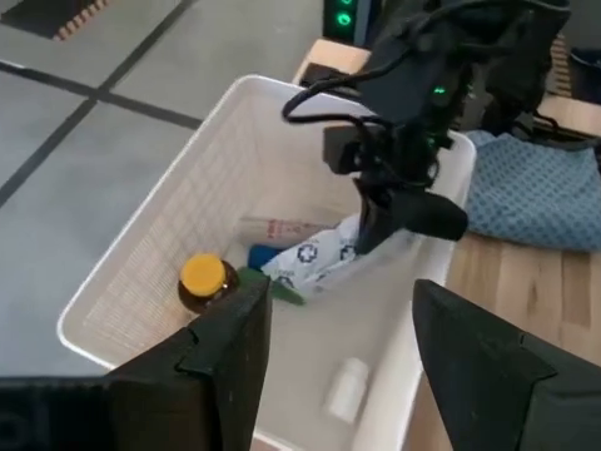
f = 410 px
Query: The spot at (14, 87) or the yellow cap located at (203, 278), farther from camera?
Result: spot at (14, 87)
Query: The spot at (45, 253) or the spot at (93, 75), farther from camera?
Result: spot at (93, 75)
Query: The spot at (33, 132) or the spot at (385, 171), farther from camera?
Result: spot at (33, 132)
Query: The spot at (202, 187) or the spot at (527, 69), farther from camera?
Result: spot at (527, 69)
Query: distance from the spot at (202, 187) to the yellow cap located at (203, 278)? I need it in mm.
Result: 116
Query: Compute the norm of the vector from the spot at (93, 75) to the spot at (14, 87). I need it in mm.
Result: 379
